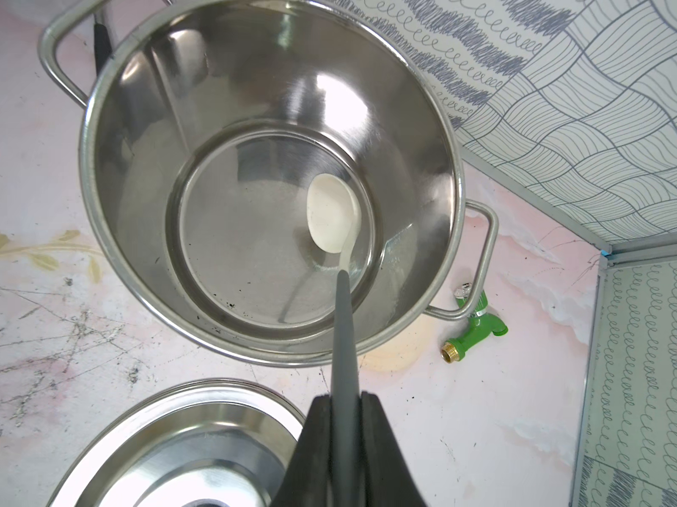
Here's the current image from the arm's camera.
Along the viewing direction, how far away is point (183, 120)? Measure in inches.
10.5in
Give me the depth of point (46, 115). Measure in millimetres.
313mm
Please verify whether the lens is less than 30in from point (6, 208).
yep
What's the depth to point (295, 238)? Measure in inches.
14.1in
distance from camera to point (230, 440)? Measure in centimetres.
29.5cm
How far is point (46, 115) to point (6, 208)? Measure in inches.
4.1in
